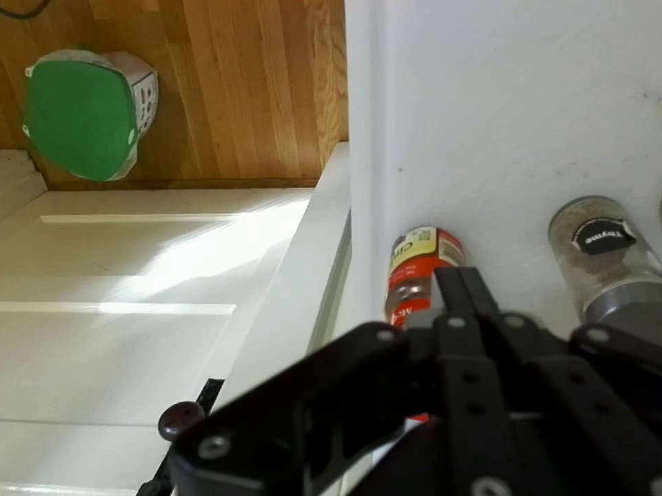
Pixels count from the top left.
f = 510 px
Which one's nearer, point (57, 185) or the thyme bottle at (607, 254)? thyme bottle at (607, 254)
Does the red container at (414, 264) appear closer to the camera than point (338, 424) in this picture? No.
Camera-to-point (298, 21) range, in cm? Just the number. 116.3
Looking at this photo, is point (360, 306) or point (390, 194) farther from where the picture was taken? point (360, 306)
What's the straight distance from the red container at (414, 264) over to the thyme bottle at (607, 254), in cm? Just the number. 9.0
Could you work out the distance between point (298, 21) and point (390, 194), in cm? Just the number. 100.4
How far would I have to move to get from point (277, 162) to point (57, 185) in a straight line, in cm? Just the number. 68.3
What depth would a depth sensor at the camera report for point (277, 162), in cm? Just the number. 135.6
